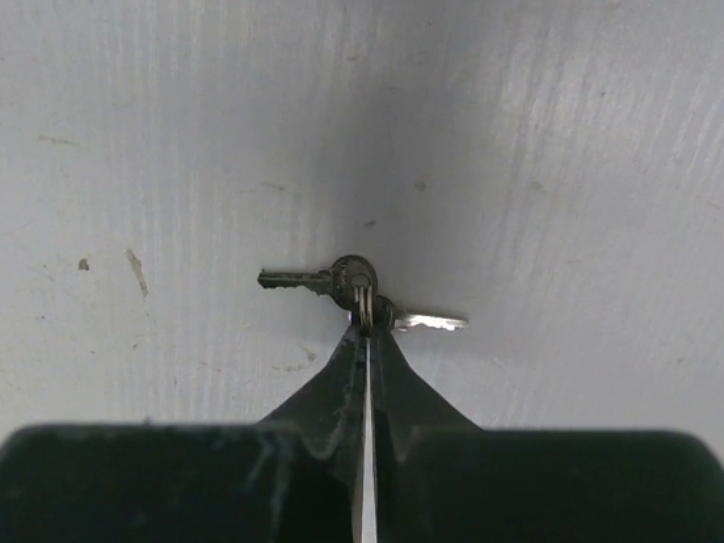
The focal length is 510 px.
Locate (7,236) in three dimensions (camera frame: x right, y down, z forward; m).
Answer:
(-0.103, -0.010, 0.150)

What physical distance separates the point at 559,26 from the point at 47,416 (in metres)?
0.200

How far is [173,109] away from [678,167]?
0.125 m

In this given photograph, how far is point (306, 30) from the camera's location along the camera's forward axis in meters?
0.117

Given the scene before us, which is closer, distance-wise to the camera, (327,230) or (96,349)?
(327,230)

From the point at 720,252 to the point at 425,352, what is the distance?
0.272ft

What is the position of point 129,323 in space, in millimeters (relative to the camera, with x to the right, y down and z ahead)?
(-72, 16, 159)

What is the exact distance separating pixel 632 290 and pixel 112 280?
0.149 m

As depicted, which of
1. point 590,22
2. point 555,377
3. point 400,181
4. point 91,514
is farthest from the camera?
point 555,377

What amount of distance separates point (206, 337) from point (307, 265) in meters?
0.042

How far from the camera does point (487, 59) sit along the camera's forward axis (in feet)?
0.378

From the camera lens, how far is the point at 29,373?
173mm

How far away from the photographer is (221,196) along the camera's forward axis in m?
0.137

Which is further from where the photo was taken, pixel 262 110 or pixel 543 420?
pixel 543 420

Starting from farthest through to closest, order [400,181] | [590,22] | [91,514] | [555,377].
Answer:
[555,377], [400,181], [590,22], [91,514]

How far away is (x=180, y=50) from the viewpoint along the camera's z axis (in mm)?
122

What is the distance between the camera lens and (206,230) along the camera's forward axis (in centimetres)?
14.2

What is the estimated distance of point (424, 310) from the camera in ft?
0.476

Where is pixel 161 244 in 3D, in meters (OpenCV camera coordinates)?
(-0.056, -0.008, 0.145)

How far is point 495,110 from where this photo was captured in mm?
120

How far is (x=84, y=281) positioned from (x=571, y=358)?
0.147 metres

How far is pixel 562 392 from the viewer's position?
6.05 inches

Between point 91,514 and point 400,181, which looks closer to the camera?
point 91,514
